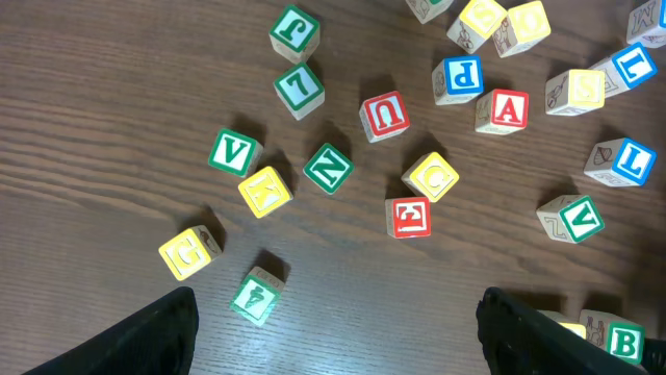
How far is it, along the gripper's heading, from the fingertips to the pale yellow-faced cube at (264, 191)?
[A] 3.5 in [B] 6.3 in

[B]

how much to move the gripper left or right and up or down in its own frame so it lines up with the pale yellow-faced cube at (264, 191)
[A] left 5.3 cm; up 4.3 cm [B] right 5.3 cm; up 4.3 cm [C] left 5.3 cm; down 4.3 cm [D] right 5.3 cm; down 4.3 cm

[C]

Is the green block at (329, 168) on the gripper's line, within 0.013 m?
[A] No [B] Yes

[A]

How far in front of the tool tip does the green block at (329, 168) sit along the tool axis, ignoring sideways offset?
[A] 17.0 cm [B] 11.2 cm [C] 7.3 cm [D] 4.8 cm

[A]

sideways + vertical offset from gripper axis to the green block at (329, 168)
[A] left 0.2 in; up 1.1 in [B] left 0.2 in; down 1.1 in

[B]

